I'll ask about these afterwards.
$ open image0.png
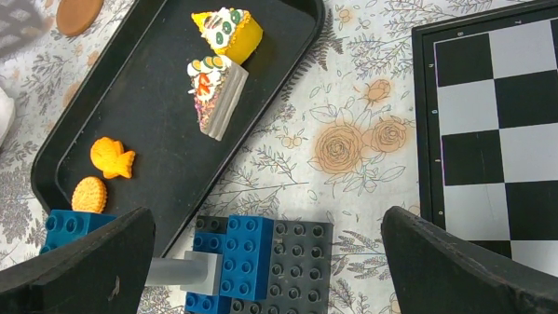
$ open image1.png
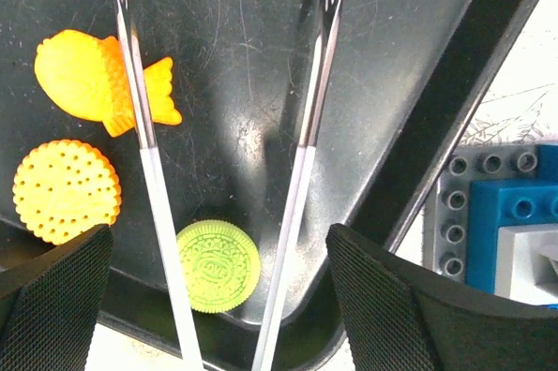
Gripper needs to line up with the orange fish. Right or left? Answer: left
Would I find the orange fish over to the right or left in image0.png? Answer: left
